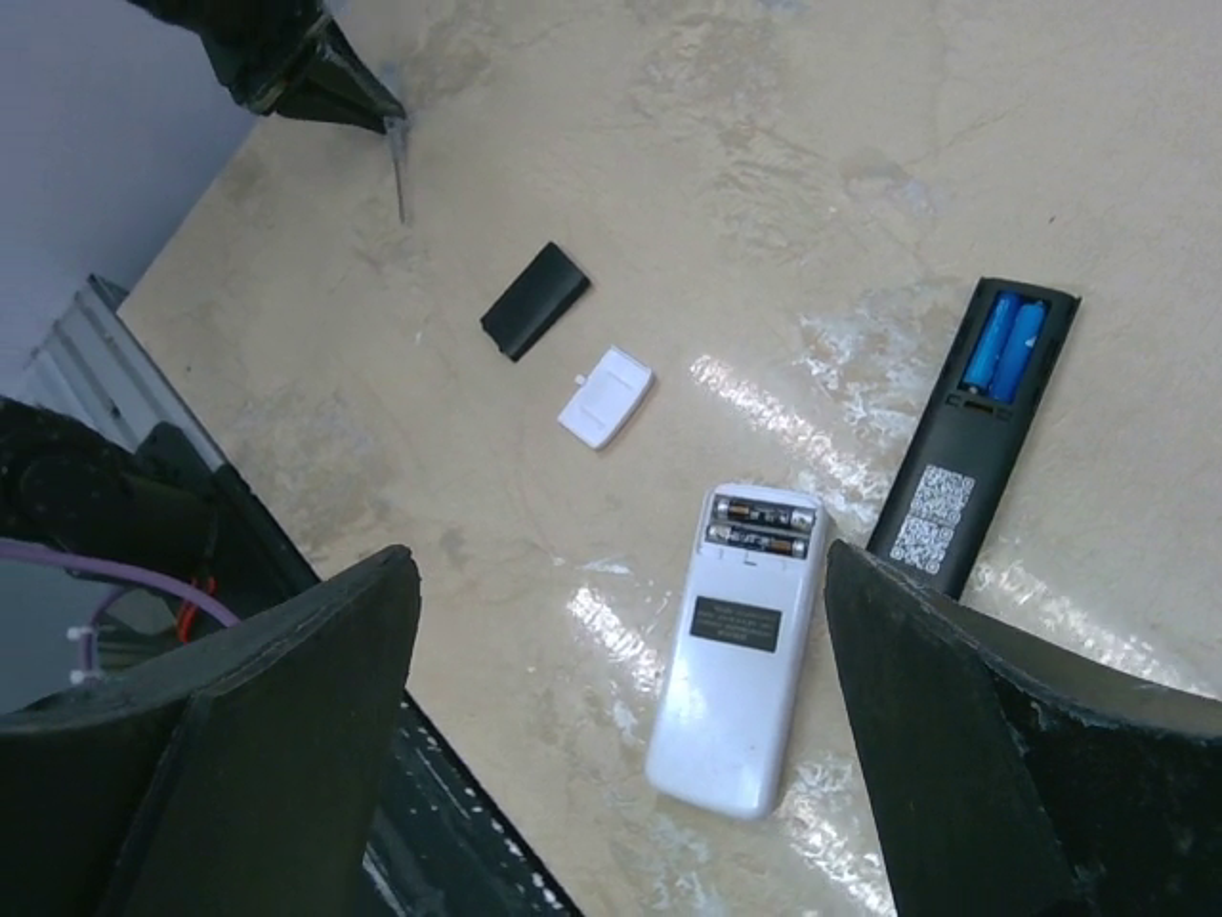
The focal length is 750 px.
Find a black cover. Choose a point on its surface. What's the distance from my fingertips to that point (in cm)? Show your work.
Where the fingertips would meet: pixel (619, 560), depth ≈ 14.9 cm
Black cover: pixel (554, 281), depth ≈ 41.0 cm
Forward = object depth − fingertip depth = 41.0 − 14.9 = 26.1 cm
Right of the fingertips ≈ -3.8 cm
Down from the fingertips ≈ -12.1 cm
Total distance = √(forward² + right² + down²) = √(26.1² + (-3.8)² + (-12.1)²) = 29.0 cm
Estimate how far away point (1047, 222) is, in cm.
32.1
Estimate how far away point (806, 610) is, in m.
0.304
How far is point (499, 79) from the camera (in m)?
0.486
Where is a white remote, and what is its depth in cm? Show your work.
Position in the image: (757, 554)
Edge pixels: (705, 806), (770, 490)
Size in pixels = √((770 − 705)² + (806 − 490)²) = 323 px
Actual size ≈ 13.1 cm
Depth = focal length × actual size ÷ size in pixels = 750 × 13.1 ÷ 323 = 30.4 cm
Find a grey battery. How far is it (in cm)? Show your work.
Position in the image: (728, 507)
Edge pixels: (715, 507), (813, 522)
Size in pixels = √((813 − 715)² + (522 − 507)²) = 99 px
Actual size ≈ 4.3 cm
Depth = focal length × actual size ÷ size in pixels = 750 × 4.3 ÷ 99 = 32.6 cm
